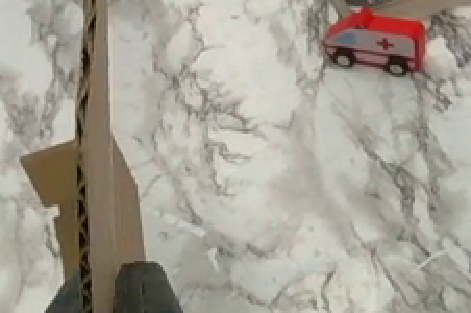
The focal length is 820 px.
Is the red toy ambulance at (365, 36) thinner than 2cm in width? Write 1 for yes and 0 for no. -> 0
Right or left: which way would the red toy ambulance need to move to be horizontally centred in the frame? -> Left
